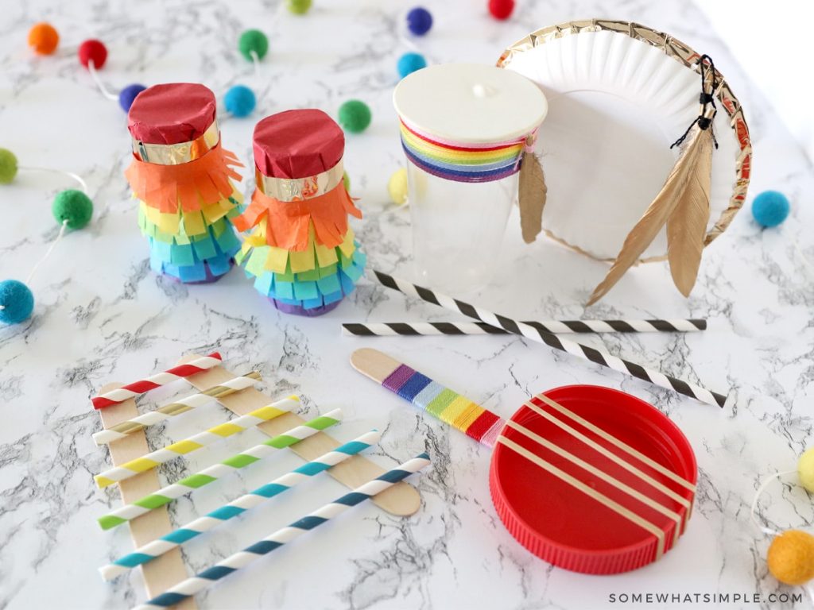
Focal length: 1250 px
- the depth at the tan feather at 654,212, in centimetres? Tell me briefly.
- The distance between the lens and the tan feather at 654,212 is 65.0 cm.
- Find the distance between the white paper plate and the camera. Use centimetres. Tell me briefly.
- The camera sees the white paper plate at a depth of 65.8 cm.
- Judge whether the red plastic lid at 572,507 lies more than 30 cm away from the camera.
- yes
